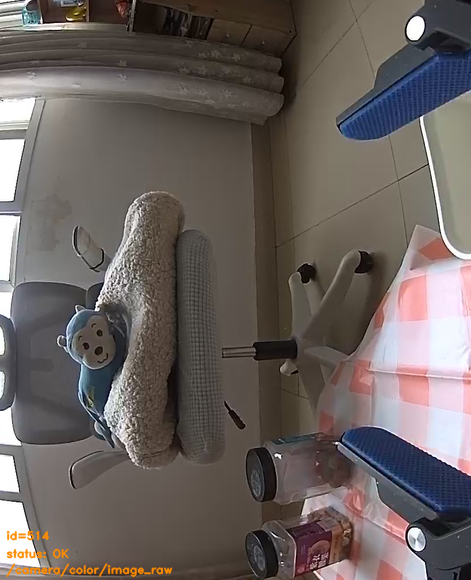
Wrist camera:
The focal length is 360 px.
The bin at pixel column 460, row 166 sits 36 cm from the camera.
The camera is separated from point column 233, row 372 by 140 cm.
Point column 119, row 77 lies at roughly 109 cm from the camera.
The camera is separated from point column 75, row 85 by 108 cm.
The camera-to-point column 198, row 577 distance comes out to 112 cm.
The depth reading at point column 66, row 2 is 118 cm.
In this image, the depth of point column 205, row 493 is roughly 129 cm.
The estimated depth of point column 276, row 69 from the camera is 129 cm.
